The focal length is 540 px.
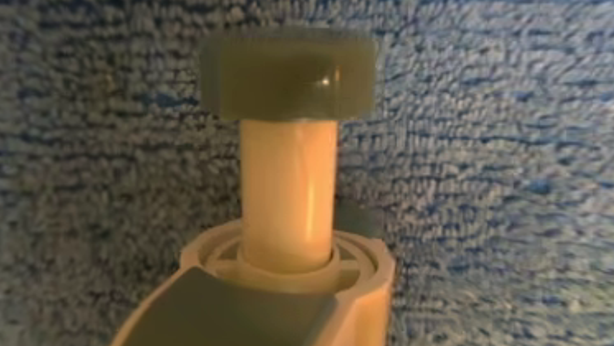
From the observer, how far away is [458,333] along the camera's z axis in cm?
9.6

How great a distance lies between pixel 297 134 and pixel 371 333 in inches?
1.04

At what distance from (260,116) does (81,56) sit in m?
0.033

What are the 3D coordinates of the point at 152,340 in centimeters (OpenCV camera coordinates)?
(-1.8, 2.0, 6.1)

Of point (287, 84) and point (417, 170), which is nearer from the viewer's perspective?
point (287, 84)

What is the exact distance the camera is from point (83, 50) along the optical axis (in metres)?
0.077

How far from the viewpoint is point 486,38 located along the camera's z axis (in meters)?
0.079

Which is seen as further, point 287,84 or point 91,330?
point 91,330

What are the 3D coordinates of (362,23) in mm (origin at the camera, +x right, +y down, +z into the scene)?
(8, -21, 78)

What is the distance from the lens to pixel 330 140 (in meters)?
0.068

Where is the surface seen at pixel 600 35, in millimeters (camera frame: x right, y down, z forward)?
(42, -20, 80)

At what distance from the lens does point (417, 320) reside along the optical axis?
0.095 meters

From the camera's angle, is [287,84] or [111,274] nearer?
[287,84]

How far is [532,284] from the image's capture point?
0.093 meters

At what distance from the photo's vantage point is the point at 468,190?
8.7cm

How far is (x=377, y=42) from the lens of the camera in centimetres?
7.9

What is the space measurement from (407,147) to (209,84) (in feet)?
0.109

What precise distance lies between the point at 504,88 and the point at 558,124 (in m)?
0.010

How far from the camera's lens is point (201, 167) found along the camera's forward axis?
3.32 inches

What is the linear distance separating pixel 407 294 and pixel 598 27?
0.050 metres
